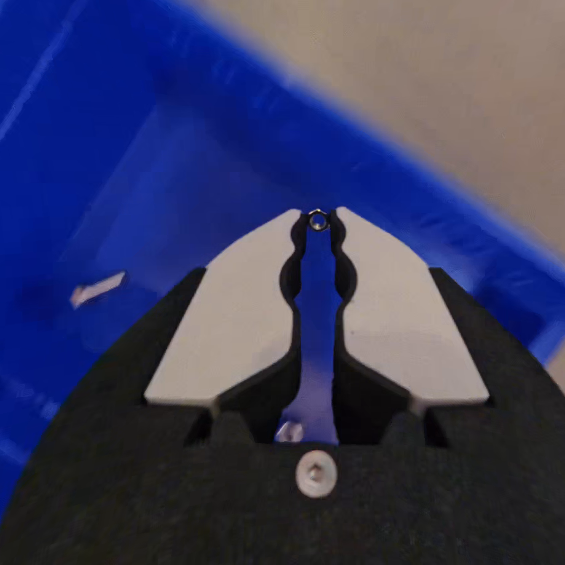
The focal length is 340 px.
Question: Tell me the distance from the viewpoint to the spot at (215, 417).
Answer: ~67 mm.

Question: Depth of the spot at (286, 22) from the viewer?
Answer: ~202 mm.

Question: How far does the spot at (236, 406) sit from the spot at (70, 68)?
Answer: ~182 mm.

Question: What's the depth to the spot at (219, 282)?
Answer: ~93 mm.

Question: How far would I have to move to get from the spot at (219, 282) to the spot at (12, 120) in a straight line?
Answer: ~146 mm.

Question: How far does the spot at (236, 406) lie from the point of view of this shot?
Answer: ~69 mm.

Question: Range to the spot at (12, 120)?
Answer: ~162 mm.

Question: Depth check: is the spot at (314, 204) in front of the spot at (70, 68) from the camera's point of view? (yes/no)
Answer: No.

